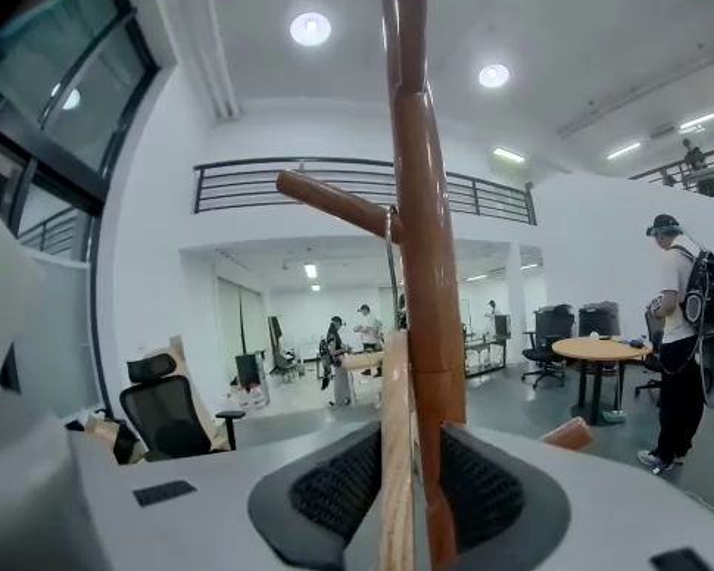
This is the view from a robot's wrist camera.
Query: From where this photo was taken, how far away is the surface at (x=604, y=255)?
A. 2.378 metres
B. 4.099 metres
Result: A. 2.378 metres
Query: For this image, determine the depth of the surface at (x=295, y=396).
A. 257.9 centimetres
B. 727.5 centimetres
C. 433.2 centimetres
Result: C. 433.2 centimetres
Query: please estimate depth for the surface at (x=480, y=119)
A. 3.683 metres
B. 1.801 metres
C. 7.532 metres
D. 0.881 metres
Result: A. 3.683 metres
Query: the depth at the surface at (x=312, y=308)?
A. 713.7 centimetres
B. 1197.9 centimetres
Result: A. 713.7 centimetres
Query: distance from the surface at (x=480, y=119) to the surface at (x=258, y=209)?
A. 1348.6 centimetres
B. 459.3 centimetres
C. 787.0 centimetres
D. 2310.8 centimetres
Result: B. 459.3 centimetres
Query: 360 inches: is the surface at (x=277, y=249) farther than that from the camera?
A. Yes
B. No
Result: B. No
